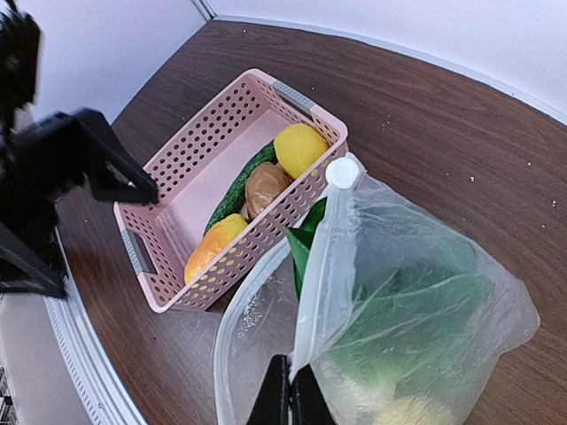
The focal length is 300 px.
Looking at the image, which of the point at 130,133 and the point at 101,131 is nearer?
the point at 101,131

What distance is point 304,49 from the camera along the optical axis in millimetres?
507

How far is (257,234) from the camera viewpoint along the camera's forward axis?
318mm

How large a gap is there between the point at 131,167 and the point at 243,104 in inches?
12.36

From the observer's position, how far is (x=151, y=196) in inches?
6.74

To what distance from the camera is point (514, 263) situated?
10.22 inches

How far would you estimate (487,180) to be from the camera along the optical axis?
0.305 m

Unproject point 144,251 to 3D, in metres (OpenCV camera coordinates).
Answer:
(-0.197, 0.057, 0.380)

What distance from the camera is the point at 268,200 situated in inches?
13.14

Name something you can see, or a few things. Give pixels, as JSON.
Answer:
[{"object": "zipper", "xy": [322, 275]}]

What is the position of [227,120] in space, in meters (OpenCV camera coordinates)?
(-0.092, -0.136, 0.437)

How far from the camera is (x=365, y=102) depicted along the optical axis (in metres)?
0.410

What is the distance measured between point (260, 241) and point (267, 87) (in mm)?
216

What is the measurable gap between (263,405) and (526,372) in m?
0.316

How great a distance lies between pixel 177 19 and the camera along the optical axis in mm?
717

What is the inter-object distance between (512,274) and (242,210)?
0.346m

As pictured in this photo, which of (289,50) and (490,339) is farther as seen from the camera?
(289,50)
